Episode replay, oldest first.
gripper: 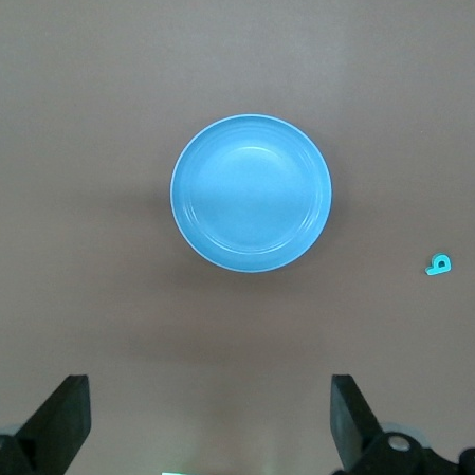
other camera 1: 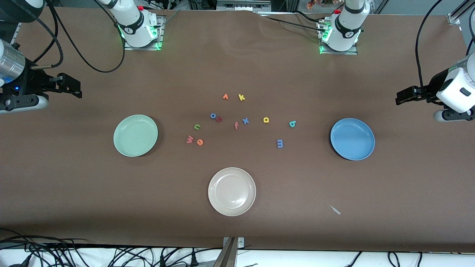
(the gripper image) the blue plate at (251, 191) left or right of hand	Right
